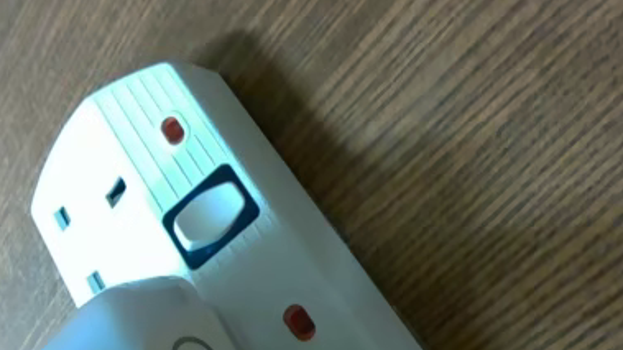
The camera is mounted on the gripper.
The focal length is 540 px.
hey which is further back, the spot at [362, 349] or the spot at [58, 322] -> the spot at [58, 322]
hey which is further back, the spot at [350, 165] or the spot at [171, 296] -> the spot at [350, 165]
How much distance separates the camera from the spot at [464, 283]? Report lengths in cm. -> approximately 10.6 centimeters
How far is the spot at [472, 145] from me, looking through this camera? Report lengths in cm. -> approximately 10.6 centimeters
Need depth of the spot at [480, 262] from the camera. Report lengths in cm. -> approximately 10.4 centimeters
